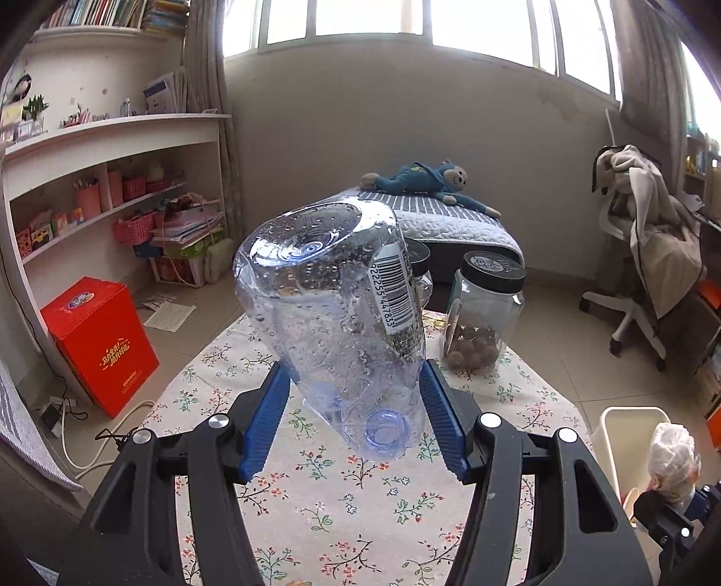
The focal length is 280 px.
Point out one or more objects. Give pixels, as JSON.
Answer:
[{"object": "clear bottle", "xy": [334, 311]}]

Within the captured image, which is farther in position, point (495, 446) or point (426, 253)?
point (426, 253)

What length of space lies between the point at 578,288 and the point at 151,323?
1.999 meters

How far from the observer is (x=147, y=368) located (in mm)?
637

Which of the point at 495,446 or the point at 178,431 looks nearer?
the point at 495,446

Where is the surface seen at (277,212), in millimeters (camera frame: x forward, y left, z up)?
(1252, 371, 414)

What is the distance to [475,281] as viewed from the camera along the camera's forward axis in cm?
32.3

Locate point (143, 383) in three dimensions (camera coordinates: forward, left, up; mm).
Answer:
(614, 623, -250)

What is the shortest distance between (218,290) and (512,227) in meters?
1.324

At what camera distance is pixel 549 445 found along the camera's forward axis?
6.2 centimetres

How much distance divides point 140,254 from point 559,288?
6.831 feet

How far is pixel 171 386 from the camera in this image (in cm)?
32.9

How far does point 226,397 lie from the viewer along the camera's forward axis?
0.330 meters

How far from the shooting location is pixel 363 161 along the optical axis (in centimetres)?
107.4

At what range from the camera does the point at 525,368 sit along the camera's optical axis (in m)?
0.399

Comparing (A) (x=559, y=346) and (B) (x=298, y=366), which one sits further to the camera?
(A) (x=559, y=346)

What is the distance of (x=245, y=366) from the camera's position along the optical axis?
37.9 centimetres

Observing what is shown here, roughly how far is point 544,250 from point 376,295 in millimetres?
1394
